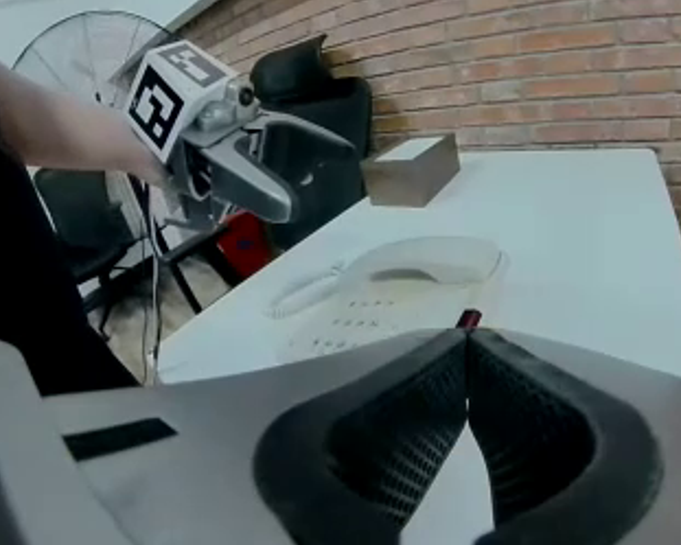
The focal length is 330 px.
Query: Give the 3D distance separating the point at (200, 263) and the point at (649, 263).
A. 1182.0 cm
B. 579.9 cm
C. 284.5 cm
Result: C
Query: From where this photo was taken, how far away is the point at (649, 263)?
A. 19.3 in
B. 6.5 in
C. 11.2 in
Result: C
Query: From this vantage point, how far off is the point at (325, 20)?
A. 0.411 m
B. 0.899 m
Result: B
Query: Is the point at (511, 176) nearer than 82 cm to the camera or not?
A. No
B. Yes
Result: B
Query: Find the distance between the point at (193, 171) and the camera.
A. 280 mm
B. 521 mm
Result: A
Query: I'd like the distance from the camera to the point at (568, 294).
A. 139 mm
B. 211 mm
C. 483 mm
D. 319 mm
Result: D
